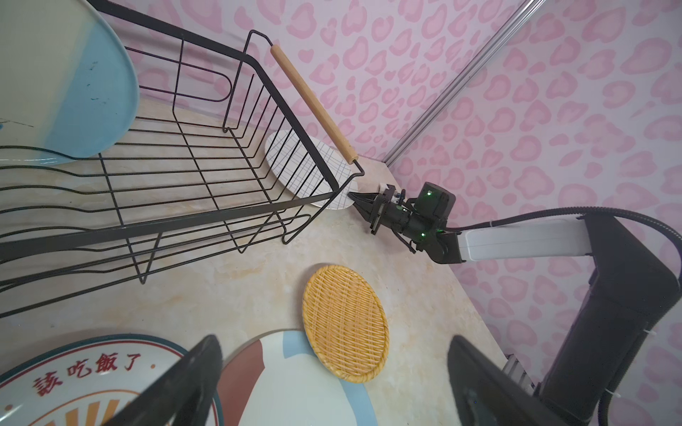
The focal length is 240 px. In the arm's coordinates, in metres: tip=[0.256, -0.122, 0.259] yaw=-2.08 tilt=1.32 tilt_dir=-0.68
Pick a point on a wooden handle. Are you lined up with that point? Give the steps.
Wooden handle: pixel (346, 149)
Going straight down, the gripper lands: below the picture
Offset right in the picture ≈ 0.065 m
Offset up in the picture ≈ 0.279 m
Picture right, in the arm's axes = (cos(yaw), sin(yaw)) = (cos(-2.08), sin(-2.08)) = (-0.487, -0.873)
Picture up, in the arm's axes = (-sin(yaw), cos(yaw)) = (0.873, -0.487)
Move = offset right * picture right + offset up * picture up = 0.065 * (-0.487, -0.873) + 0.279 * (0.873, -0.487) = (0.212, -0.193) m
Goal = tip + move = (0.256, -0.122) + (0.212, -0.193) = (0.468, -0.315) m
Length of the move = sqrt(0.212^2 + (-0.193)^2) = 0.287 m
Lined up (within 0.02 m)? 0.287 >= 0.02, so no
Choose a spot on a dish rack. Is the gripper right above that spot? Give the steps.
Dish rack: pixel (181, 196)
Going straight down, the gripper lands: below the picture
Offset right in the picture ≈ -0.115 m
Offset up in the picture ≈ 0.258 m
Picture right, in the arm's axes = (cos(yaw), sin(yaw)) = (cos(-2.08), sin(-2.08)) = (-0.487, -0.873)
Picture up, in the arm's axes = (-sin(yaw), cos(yaw)) = (0.873, -0.487)
Move = offset right * picture right + offset up * picture up = -0.115 * (-0.487, -0.873) + 0.258 * (0.873, -0.487) = (0.281, -0.025) m
Goal = tip + move = (0.256, -0.122) + (0.281, -0.025) = (0.537, -0.147) m
Length of the move = sqrt(0.281^2 + (-0.025)^2) = 0.282 m
Lined up (within 0.02 m)? 0.282 >= 0.02, so no
